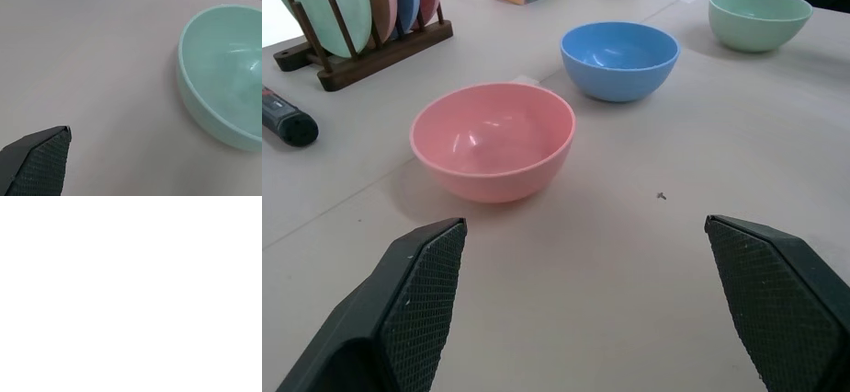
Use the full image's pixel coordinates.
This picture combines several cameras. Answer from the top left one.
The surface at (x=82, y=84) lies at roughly 10.5 inches from the camera.
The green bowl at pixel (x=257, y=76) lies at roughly 11.3 inches from the camera.
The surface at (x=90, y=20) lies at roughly 12.0 inches from the camera.
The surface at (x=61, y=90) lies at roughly 10.3 inches from the camera.
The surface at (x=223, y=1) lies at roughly 14.2 inches from the camera.
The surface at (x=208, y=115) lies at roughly 8.4 inches from the camera.
